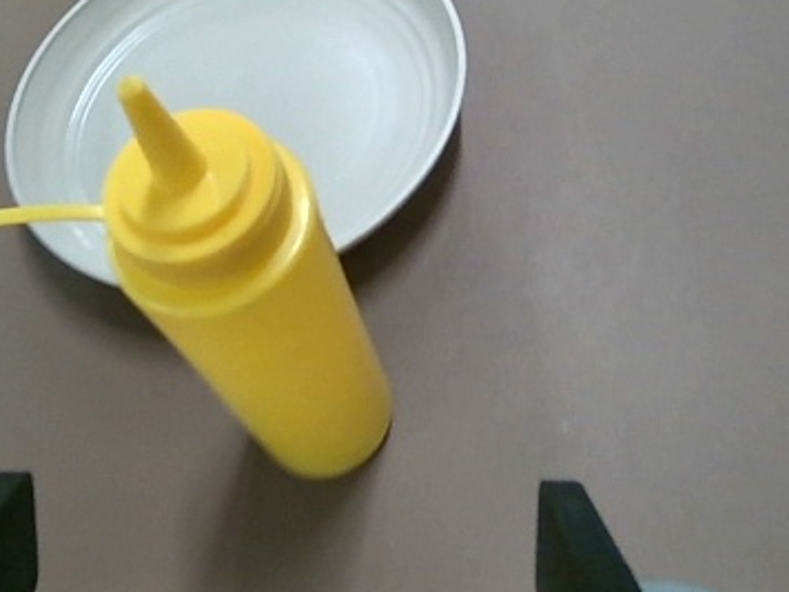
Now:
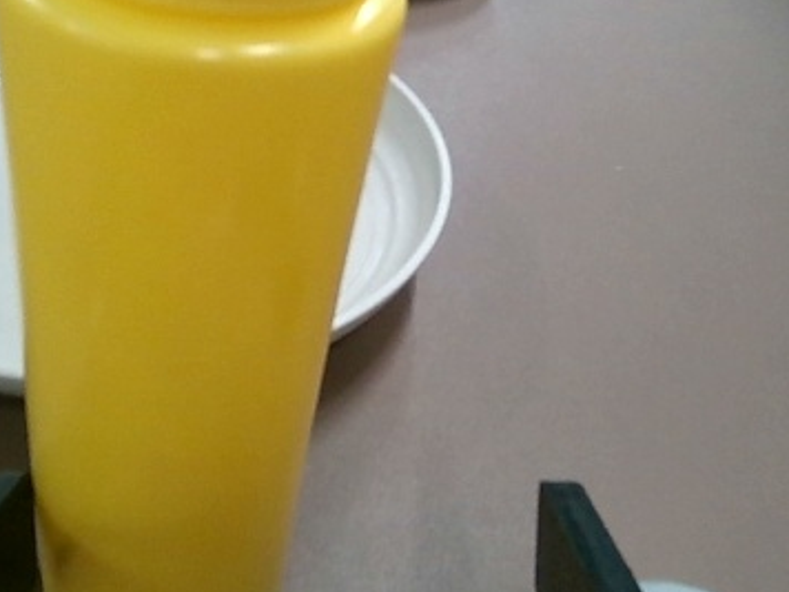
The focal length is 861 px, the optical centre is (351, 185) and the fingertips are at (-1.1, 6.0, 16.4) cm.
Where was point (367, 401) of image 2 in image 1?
[433, 243]
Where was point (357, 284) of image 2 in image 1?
[409, 160]
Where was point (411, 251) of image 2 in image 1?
[447, 112]
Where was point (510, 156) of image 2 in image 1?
out of view
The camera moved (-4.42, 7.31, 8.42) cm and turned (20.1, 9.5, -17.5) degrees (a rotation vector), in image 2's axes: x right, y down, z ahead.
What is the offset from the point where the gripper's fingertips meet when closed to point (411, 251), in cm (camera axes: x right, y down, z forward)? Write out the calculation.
In image 1: (447, 112)
Lens distortion: small
With the camera's turn undone = (447, 112) rotated by (-20.1, -9.5, 17.5) degrees = (276, 427)
Parallax in y = 427 - 251 = 176 px
Pixels from centre = 427 - 185 = 242 px
Depth = (focal length * move down - pixels from centre * move ahead) / parallax = (861 * 7.31 - 242 * 8.42) / 176 = (6293.91 - 2037.64) / 176 = 4256.27 / 176 = 24.2 cm
Right of the camera = (x - centre x) * depth / focal length = (411 - 351) * 24.2 / 861 = 1.7 cm
Down from the camera = (y - centre y) * depth / focal length = (251 - 185) * 24.2 / 861 = 1.9 cm
Offset = (right, down, depth) - fingertips = (1.7, 1.9, 24.2) - (-1.1, 6.0, 16.4) = (2.8, -4.1, 7.8) cm
If I closed now, would that point be between the fingertips? no
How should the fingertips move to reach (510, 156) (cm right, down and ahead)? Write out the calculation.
In image 1: out of view, so can't triangulate
Estimated depth ≈ 33.0 cm
Right of the camera = (x - centre x) * depth / focal length = (510 - 351) * 33.0 / 861 = 6.1 cm
Down from the camera = (y - centre y) * depth / focal length = (156 - 185) * 33.0 / 861 = -1.1 cm
Offset = (right, down, depth) - fingertips = (6.1, -1.1, 33.0) - (-1.1, 6.0, 16.4) = (7.2, -7.1, 16.6) cm
If I closed now, would that point be between the fingertips? no
